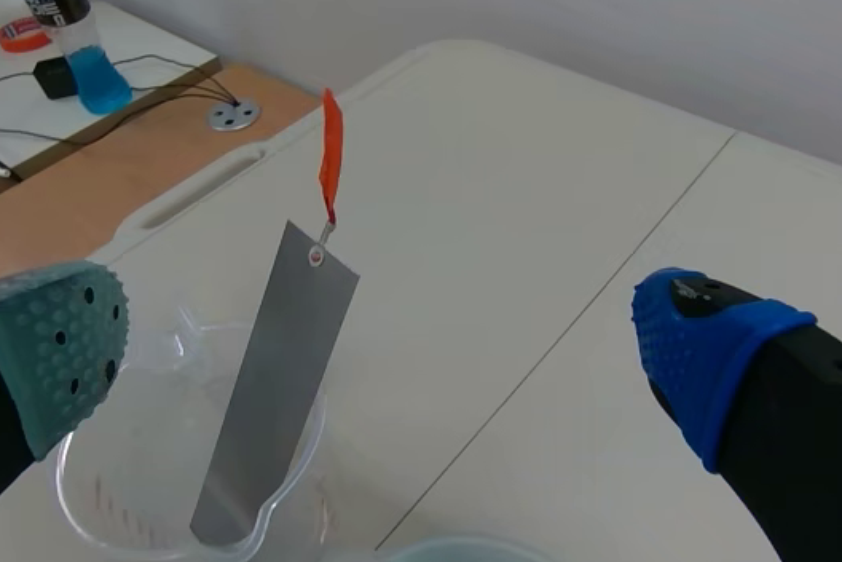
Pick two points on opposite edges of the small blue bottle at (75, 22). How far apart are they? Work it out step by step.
Real span ≈ 5.9 cm
Edge pixels: (52, 36), (91, 14)
Apparent span = √((91 - 52)² + (36 - 14)²) = 45 px
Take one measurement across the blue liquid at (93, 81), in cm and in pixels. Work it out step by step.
Real span ≈ 5.8 cm
Edge pixels: (79, 89), (116, 71)
Apparent span = √((116 - 79)² + (89 - 71)²) = 41 px
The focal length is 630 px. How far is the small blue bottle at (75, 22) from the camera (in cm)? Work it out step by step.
Distance = focal length × real span / apparent span = 630 × 5.9 / 45 = 82.6 cm
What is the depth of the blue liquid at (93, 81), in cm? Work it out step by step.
Distance = focal length × real span / apparent span = 630 × 5.8 / 41 = 89.1 cm
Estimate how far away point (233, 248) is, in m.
0.403
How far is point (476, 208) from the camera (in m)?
0.415
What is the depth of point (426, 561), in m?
0.203
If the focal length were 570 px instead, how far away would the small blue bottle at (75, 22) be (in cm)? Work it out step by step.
Distance = focal length × real span / apparent span = 570 × 5.9 / 45 = 74.7 cm
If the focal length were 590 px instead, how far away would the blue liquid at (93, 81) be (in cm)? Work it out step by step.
Distance = focal length × real span / apparent span = 590 × 5.8 / 41 = 83.5 cm
